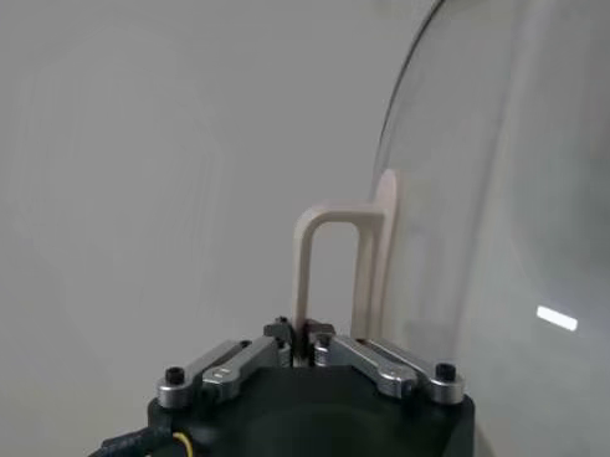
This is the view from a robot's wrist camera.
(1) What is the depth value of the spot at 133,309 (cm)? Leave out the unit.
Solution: 59.3
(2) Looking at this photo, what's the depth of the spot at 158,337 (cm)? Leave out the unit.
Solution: 59.8
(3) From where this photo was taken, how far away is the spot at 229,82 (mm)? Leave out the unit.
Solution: 543
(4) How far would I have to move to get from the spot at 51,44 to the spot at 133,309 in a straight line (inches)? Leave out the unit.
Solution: 15.7
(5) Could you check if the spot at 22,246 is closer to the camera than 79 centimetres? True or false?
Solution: true
